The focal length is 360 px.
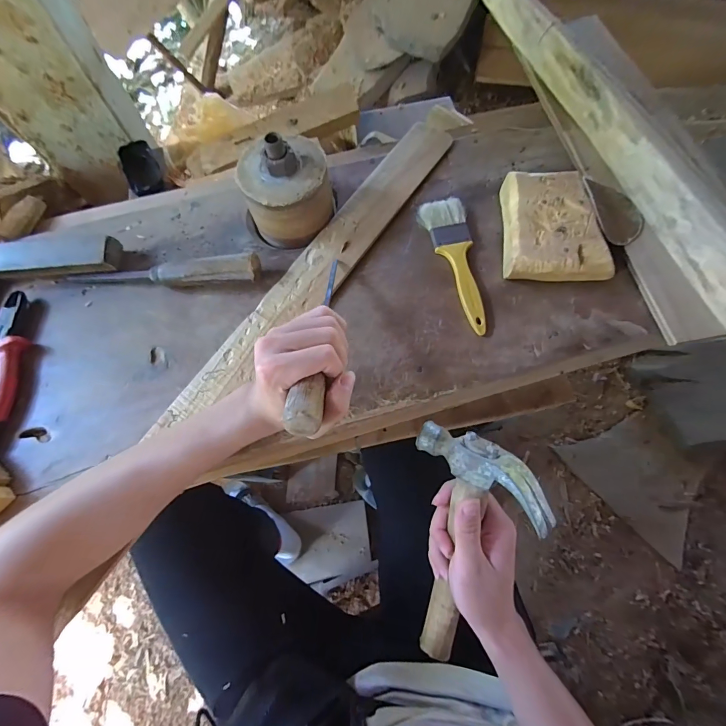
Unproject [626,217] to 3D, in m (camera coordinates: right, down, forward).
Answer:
(0.312, -0.172, 0.433)

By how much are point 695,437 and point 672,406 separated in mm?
107

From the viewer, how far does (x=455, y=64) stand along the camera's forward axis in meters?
1.558

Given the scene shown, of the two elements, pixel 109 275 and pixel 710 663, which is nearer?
pixel 109 275

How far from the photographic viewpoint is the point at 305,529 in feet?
3.265

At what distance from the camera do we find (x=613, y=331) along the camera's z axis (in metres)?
0.403

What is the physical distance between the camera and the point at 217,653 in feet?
1.491

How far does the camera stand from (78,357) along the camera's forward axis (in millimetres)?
417

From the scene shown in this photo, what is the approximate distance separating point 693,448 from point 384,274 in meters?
1.158

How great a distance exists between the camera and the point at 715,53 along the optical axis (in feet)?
4.937

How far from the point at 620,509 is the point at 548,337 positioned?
2.850 ft

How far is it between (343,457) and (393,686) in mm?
689

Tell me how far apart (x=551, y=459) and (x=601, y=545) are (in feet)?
0.782

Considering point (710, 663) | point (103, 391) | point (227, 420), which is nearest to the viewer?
point (227, 420)

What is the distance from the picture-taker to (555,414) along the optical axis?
110.7cm

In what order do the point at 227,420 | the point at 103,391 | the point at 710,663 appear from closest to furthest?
the point at 227,420 < the point at 103,391 < the point at 710,663

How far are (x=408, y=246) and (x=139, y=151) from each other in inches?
20.29

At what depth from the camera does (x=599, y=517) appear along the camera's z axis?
0.987 meters

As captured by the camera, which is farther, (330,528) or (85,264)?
(330,528)

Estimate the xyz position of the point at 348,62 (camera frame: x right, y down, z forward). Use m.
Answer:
(-0.053, -1.117, 1.355)

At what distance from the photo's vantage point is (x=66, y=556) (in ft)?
0.939

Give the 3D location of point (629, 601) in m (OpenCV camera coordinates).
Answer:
(0.663, 0.593, 0.906)

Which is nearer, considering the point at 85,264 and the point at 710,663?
the point at 85,264
